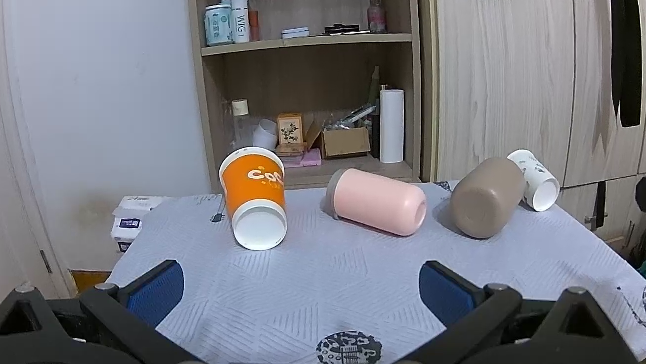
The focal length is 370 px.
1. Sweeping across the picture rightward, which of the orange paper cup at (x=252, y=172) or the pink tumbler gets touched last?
The pink tumbler
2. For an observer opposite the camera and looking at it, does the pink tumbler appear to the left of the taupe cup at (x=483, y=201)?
No
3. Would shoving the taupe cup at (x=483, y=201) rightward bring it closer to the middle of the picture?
No
